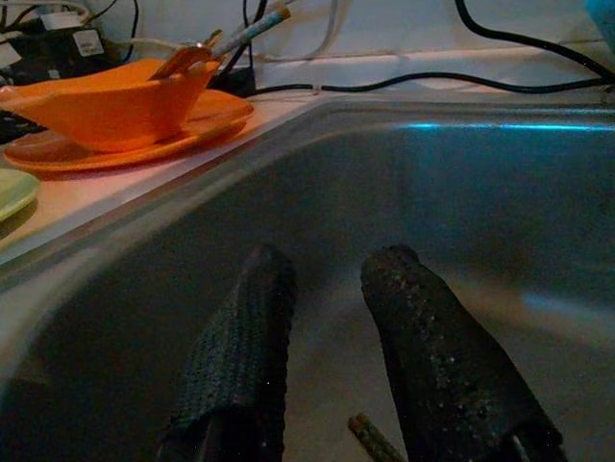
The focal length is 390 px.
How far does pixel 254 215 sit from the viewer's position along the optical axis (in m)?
0.27

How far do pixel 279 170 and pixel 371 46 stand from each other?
20.1 centimetres

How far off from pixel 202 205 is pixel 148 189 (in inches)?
1.65

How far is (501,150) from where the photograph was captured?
0.28 meters

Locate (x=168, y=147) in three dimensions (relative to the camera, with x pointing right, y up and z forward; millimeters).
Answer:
(-101, 60, 285)

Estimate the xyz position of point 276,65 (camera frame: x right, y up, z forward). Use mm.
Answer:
(-33, 194, 457)

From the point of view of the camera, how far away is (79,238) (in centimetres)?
20.2

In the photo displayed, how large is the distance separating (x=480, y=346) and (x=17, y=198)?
0.846 feet

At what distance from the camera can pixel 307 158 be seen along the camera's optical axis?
306 mm

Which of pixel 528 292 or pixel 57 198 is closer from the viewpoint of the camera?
pixel 57 198

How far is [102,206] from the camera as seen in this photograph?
0.24m

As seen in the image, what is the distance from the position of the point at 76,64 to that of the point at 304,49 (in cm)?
35.3

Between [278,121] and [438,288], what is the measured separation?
305 mm

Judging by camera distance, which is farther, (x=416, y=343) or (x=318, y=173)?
(x=318, y=173)

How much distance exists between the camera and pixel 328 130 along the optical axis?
1.056 feet

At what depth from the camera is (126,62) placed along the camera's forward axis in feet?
1.95

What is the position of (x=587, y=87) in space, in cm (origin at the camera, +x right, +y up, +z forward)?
(22.4, 11.2, 30.0)

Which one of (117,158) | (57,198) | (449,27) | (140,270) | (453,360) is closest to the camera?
(453,360)

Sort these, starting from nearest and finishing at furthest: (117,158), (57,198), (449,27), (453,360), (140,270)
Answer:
1. (453,360)
2. (140,270)
3. (57,198)
4. (117,158)
5. (449,27)

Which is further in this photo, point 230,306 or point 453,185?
point 453,185

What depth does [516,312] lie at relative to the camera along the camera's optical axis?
0.32 meters

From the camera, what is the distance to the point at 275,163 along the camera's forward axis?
11.40 inches

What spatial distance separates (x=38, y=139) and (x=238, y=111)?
19.9cm
